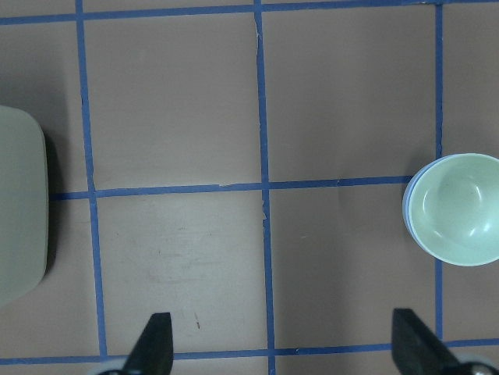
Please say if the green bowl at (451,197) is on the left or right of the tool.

Hmm, right.

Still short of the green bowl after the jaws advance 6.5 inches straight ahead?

Yes

